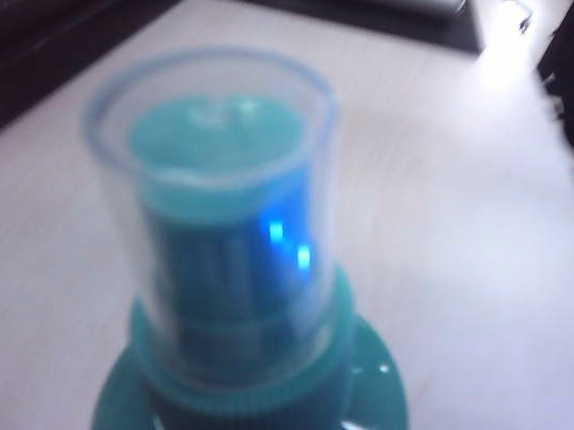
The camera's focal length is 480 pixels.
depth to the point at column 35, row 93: 10.7 inches
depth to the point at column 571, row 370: 7.4 inches
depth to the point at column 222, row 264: 8.3 inches
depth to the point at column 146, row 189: 9.3 inches
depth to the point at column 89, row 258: 7.9 inches
